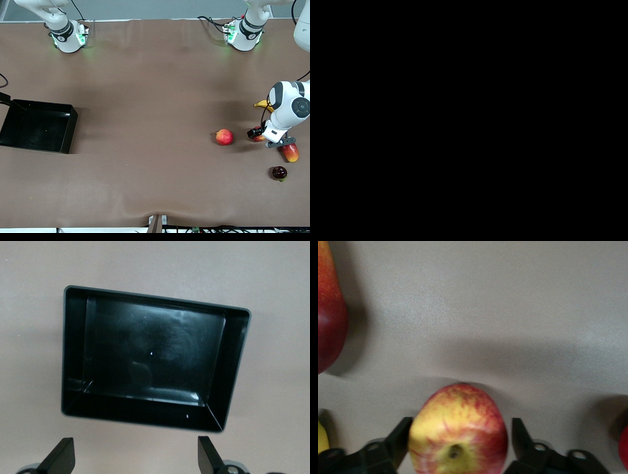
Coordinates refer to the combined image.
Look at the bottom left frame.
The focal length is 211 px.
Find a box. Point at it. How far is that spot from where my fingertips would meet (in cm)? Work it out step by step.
Where the fingertips would meet: at (136, 440), depth ~ 16.4 cm
Box: at (154, 299), depth ~ 36.9 cm
Forward = object depth - fingertip depth = 36.9 - 16.4 = 20.5 cm
Right of the fingertips ~ 1.8 cm
Down from the fingertips ~ -17.3 cm
Total distance = sqrt(forward**2 + right**2 + down**2) = sqrt(20.5**2 + 1.8**2 + (-17.3)**2) = 26.9 cm
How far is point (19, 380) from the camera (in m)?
0.495
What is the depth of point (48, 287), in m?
0.441
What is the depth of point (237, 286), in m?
0.434
